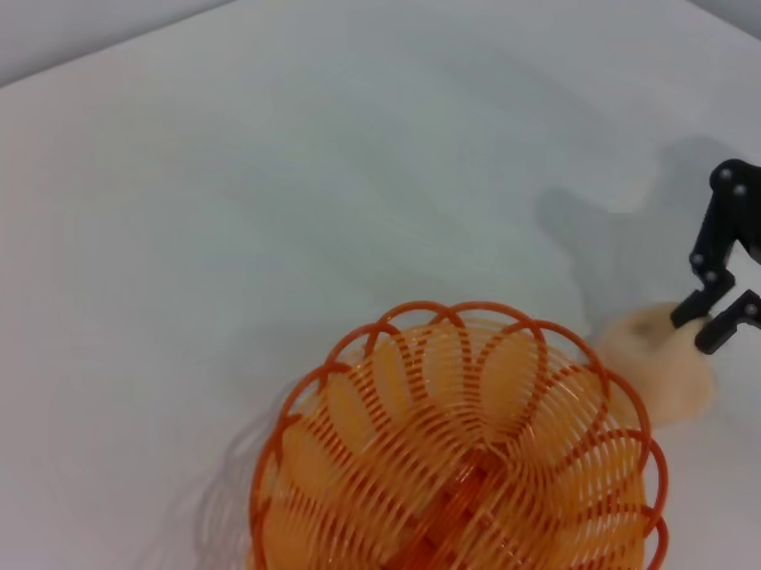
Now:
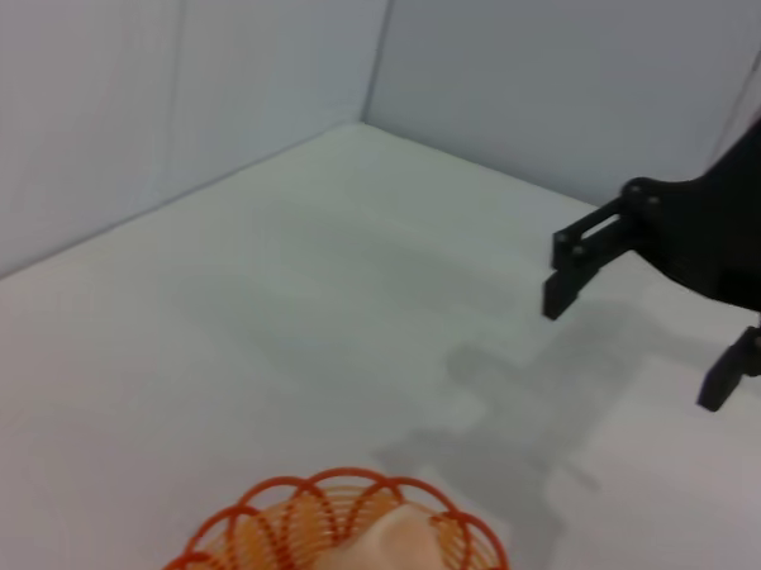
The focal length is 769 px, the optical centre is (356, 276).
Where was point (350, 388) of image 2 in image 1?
[484, 214]
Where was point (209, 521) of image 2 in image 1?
[351, 334]
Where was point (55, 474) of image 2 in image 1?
[188, 255]
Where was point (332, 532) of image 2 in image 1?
[465, 363]
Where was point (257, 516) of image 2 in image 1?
[396, 335]
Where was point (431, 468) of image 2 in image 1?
[560, 310]
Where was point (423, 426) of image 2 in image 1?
[557, 266]
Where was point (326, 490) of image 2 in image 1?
[465, 321]
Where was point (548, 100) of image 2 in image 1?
out of view
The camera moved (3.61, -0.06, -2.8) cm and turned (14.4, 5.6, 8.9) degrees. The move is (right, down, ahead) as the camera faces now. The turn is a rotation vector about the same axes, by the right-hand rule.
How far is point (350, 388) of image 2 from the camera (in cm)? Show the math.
Same point in image 1: (484, 214)
Lens distortion: small
With the camera's turn undone = (484, 214) rotated by (-14.4, -5.6, -8.9) degrees = (412, 394)
Parallax in x = 412 - 350 = 62 px
Pixels from centre = 412 - 356 = 56 px
Depth = (focal length · move right - pixels from centre · move ahead) / parallax = (769 · 3.61 - 56 · (-2.8)) / 62 = (2776.09 - (-156.8)) / 62 = 2932.89 / 62 = 47.3 cm
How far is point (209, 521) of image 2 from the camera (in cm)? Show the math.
Same point in image 1: (351, 334)
Lens distortion: small
With the camera's turn undone = (351, 334) rotated by (-14.4, -5.6, -8.9) degrees = (298, 543)
Parallax in x = 298 - 209 = 89 px
Pixels from centre = 298 - 356 = -58 px
Depth = (focal length · move right - pixels from centre · move ahead) / parallax = (769 · 3.61 - (-58) · (-2.8)) / 89 = (2776.09 - 162.4) / 89 = 2613.69 / 89 = 29.4 cm
